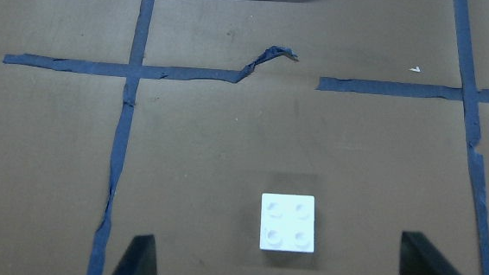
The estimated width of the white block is 3 centimetres.
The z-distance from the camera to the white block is 24 centimetres.
